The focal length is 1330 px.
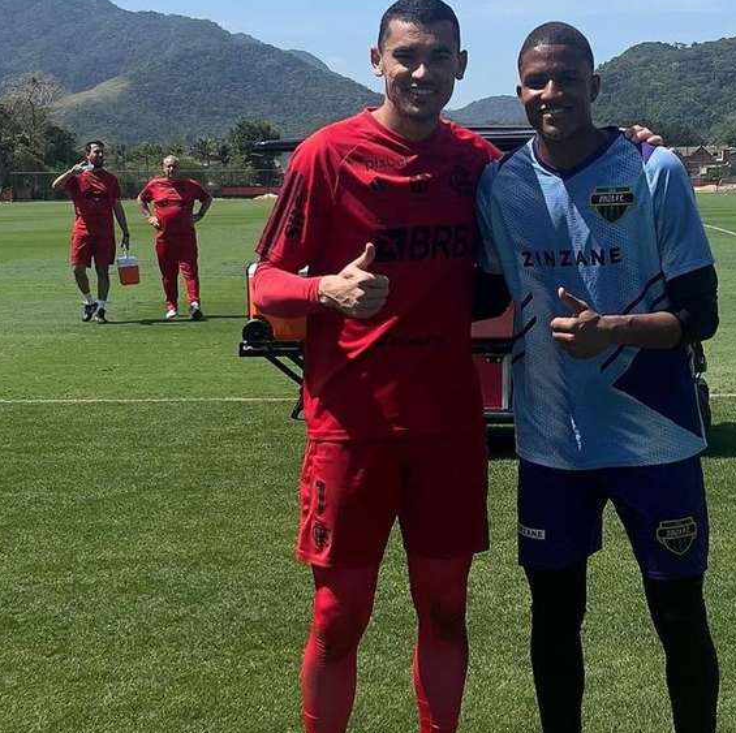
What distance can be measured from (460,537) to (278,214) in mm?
941

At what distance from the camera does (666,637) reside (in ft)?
11.0

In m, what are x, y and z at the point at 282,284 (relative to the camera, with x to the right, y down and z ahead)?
(-0.21, -0.20, 3.28)

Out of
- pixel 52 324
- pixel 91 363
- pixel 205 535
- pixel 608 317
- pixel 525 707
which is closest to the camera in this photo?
pixel 608 317

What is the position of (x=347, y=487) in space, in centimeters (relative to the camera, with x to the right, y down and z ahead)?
(-5, 30, 333)

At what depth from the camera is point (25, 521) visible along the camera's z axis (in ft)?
21.7

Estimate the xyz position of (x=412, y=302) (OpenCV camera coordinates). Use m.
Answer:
(0.11, -0.16, 3.27)

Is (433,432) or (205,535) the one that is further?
(205,535)

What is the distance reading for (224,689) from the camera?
176 inches

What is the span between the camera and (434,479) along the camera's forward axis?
3.34 meters

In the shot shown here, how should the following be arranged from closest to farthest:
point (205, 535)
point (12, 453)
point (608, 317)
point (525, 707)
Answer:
point (608, 317)
point (525, 707)
point (205, 535)
point (12, 453)

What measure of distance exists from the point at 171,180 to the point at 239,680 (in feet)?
39.2

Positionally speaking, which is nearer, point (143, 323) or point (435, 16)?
point (435, 16)

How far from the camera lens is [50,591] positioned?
18.2ft

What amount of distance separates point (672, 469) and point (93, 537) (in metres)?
3.73

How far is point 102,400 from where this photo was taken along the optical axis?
33.3 feet

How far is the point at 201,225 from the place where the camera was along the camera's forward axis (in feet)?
136

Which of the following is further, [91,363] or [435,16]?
[91,363]

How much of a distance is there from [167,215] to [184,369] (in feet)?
13.7

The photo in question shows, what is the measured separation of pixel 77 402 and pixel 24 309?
766 cm

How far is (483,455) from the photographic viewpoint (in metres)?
3.44

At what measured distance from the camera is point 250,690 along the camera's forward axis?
444cm

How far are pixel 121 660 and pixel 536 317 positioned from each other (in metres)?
2.25
